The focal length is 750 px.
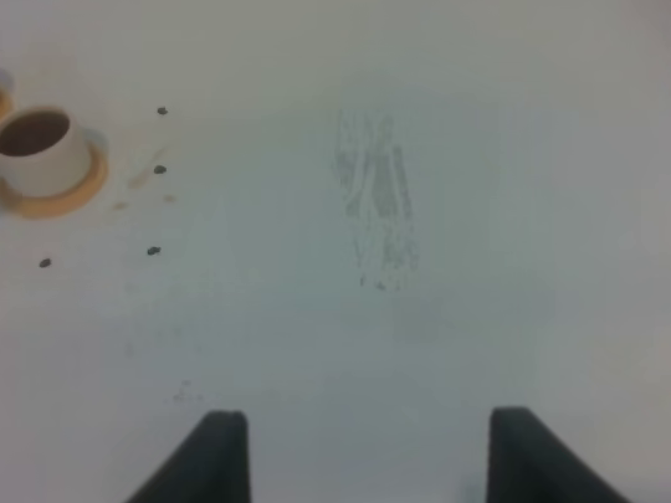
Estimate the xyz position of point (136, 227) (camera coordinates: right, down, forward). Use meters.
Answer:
(-0.128, -0.015, 0.489)

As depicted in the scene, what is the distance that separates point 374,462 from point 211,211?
0.660ft

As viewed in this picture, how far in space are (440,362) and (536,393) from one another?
5.2cm

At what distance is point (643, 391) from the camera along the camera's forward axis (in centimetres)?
39.9

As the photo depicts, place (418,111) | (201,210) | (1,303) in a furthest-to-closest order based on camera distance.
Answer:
(418,111) → (201,210) → (1,303)

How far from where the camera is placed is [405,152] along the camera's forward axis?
0.521 metres

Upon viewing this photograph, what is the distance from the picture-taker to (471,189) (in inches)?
19.53

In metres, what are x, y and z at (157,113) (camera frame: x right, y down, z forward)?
(-0.131, -0.101, 0.558)

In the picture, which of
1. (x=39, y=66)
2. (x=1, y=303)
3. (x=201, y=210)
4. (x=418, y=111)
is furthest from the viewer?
(x=39, y=66)

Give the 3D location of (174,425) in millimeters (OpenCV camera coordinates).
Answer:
(-84, 91, 400)

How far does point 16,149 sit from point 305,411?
0.263 meters

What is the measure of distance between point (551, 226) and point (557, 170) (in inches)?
1.97

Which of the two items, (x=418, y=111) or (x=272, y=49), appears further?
(x=272, y=49)

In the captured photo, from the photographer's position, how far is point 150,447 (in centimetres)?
39.3

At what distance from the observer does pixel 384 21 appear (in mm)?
617

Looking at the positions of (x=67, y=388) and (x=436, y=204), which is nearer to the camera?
(x=67, y=388)

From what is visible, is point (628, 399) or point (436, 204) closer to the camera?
point (628, 399)

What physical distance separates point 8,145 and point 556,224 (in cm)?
35.3

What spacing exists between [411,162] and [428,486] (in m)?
0.227

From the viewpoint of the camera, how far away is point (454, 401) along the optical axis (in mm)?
400

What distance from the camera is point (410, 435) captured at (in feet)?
1.277

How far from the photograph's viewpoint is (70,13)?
0.645 m

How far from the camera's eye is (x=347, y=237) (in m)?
0.475
